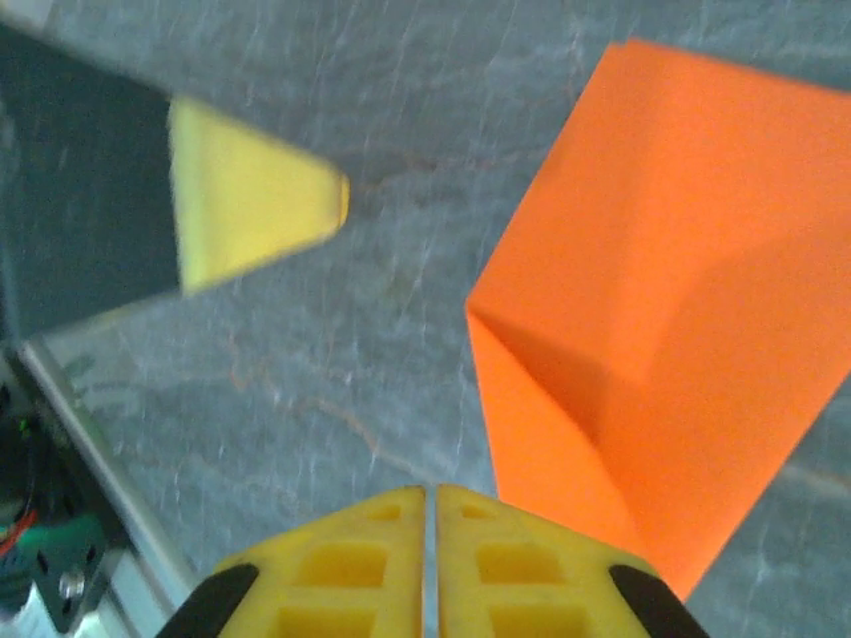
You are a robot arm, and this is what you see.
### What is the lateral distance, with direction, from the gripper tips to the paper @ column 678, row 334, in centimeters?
right by 6.9 cm

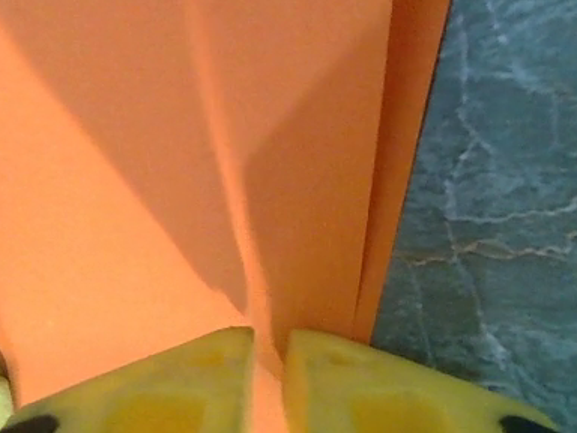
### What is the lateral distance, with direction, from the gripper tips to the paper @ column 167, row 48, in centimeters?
left by 1.7 cm

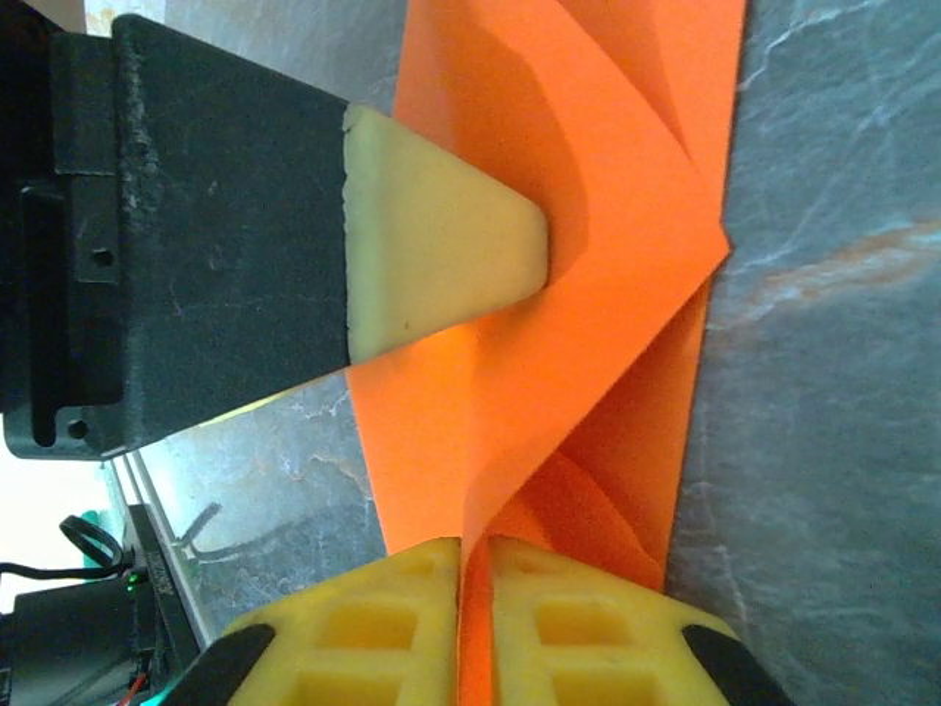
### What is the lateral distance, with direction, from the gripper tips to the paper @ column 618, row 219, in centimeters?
right by 2.1 cm

